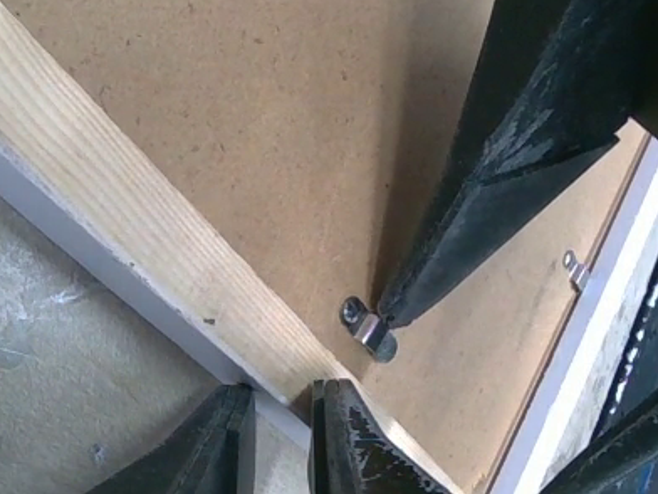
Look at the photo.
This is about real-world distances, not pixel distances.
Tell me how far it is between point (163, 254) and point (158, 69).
3.2 cm

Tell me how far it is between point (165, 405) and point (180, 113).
5.8 cm

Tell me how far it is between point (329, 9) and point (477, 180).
4.6 cm

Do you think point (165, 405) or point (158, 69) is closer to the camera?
point (158, 69)

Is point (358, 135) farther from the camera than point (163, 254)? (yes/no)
yes

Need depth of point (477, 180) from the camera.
14.6 cm

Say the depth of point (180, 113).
12.7 cm

